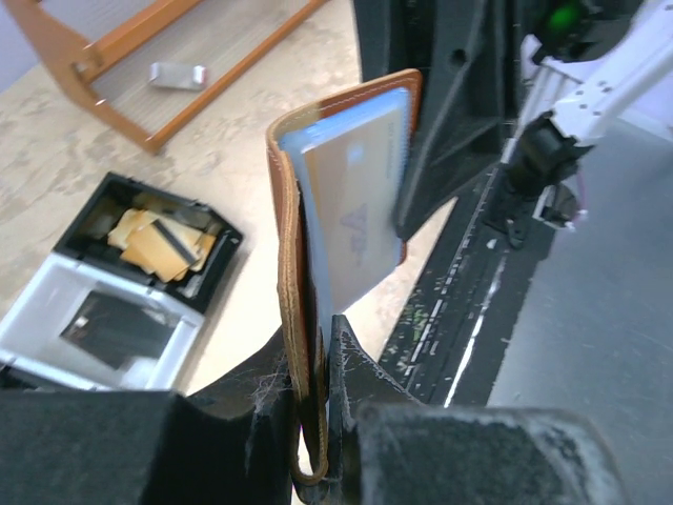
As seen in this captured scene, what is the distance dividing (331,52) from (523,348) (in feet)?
1.957

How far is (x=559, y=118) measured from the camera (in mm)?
525

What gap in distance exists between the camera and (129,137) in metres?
0.613

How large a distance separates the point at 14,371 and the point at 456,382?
1.643 ft

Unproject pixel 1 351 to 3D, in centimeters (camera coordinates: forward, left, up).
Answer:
(41.5, 35.0, -9.8)

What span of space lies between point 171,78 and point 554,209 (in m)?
0.649

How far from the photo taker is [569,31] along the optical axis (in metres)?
0.263

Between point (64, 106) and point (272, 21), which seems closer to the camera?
point (64, 106)

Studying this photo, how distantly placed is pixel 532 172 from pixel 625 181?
23.0cm

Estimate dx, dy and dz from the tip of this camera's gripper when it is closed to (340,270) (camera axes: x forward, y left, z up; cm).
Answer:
(2.5, -0.7, 1.9)

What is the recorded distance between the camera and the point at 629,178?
2.300ft

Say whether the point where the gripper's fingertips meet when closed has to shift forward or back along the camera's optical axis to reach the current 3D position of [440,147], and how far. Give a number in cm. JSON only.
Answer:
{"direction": "forward", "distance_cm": 4.0}

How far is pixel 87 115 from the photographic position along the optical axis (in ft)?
2.067

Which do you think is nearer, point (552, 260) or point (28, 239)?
point (28, 239)

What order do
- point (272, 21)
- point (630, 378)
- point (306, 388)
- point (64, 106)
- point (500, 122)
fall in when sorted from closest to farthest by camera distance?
point (306, 388) → point (500, 122) → point (630, 378) → point (64, 106) → point (272, 21)

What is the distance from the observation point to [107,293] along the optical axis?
50.6cm

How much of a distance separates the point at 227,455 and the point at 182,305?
472mm

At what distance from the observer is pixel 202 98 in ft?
2.132

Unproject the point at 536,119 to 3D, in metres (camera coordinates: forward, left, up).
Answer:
(0.555, -0.267, 0.187)

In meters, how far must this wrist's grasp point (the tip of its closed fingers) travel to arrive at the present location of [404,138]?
0.085

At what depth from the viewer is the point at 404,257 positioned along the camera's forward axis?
213mm

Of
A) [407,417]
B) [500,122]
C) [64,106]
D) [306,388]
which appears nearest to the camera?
[407,417]

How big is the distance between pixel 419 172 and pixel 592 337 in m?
0.536

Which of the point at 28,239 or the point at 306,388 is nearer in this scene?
the point at 306,388

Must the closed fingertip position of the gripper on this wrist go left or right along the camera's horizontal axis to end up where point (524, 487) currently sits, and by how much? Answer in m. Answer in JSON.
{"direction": "right", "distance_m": 0.021}

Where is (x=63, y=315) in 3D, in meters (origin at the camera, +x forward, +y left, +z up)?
(0.491, 0.338, -0.072)

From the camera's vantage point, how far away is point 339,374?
9.0 centimetres
